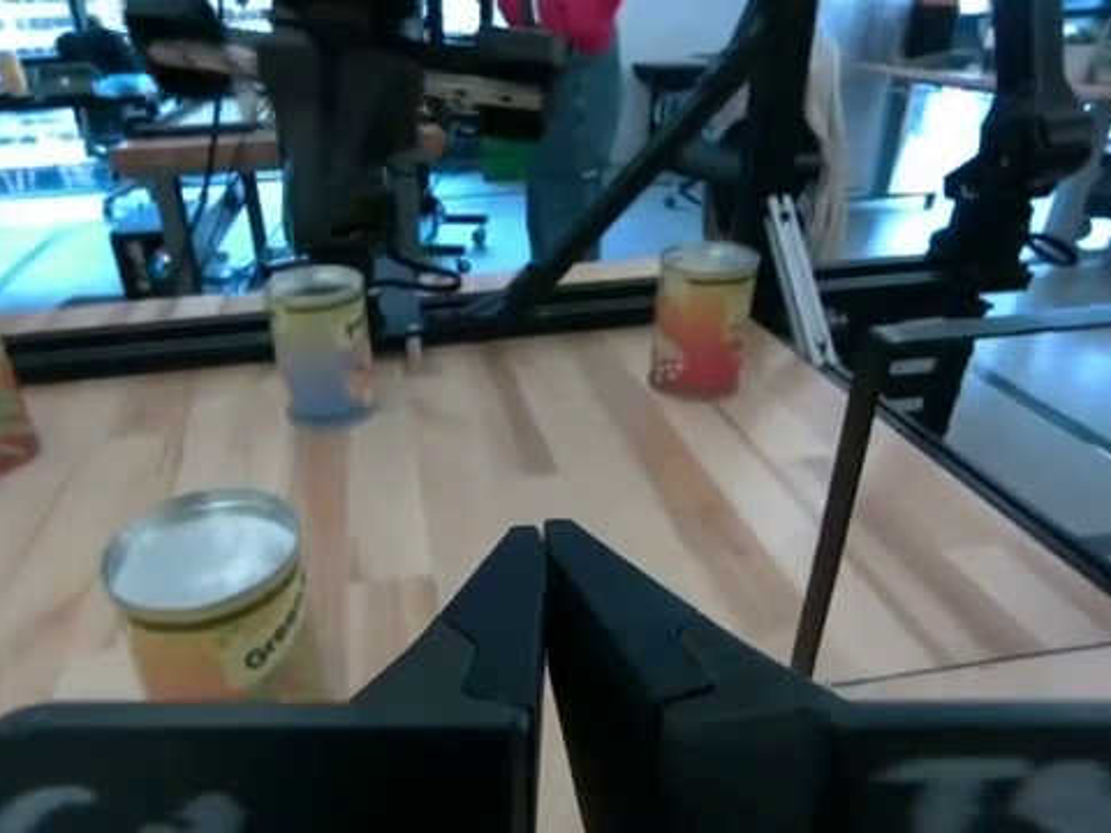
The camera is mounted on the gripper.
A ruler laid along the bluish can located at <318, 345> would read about 10.6 centimetres.
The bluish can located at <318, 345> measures 6.4 centimetres across.
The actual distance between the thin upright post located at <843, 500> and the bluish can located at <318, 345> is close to 35.6 centimetres.
